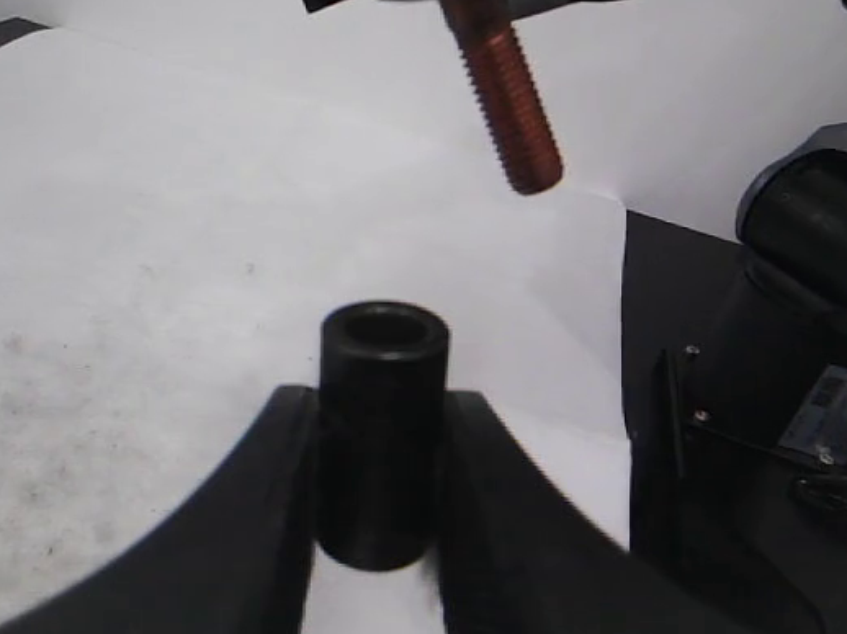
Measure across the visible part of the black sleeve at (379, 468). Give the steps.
True span ≈ 3.7 cm
Opposite edges: (375, 571), (386, 302)
Span in the image = sqrt((386 - 375)^2 + (571 - 302)^2) = 269 px
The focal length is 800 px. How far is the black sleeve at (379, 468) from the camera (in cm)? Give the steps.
Distance = focal length * true span / span in the image = 800 * 3.7 / 269 = 11.0 cm
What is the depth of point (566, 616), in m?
0.07
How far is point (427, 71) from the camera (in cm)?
75.3
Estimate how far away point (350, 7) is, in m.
0.75
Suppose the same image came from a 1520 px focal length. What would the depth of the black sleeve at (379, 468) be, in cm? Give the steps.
Distance = focal length * true span / span in the image = 1520 * 3.7 / 269 = 20.9 cm
